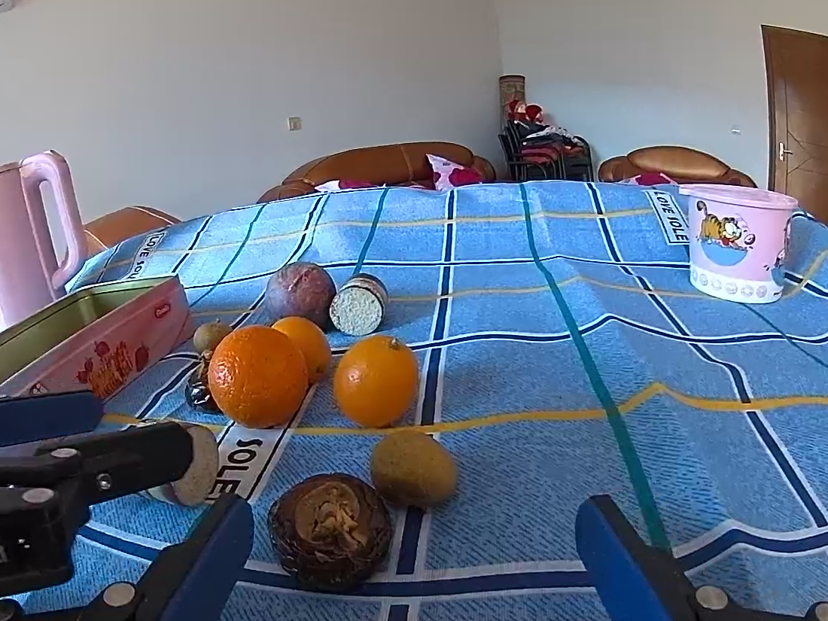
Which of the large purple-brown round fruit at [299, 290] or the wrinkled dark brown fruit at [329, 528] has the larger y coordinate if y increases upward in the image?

The large purple-brown round fruit

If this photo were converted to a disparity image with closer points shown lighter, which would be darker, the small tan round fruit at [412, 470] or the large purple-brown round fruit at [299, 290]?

The large purple-brown round fruit

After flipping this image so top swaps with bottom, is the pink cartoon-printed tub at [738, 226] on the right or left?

Right

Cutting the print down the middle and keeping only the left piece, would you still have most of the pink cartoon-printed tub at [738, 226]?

No

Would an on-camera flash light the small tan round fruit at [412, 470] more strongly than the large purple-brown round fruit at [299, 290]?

Yes

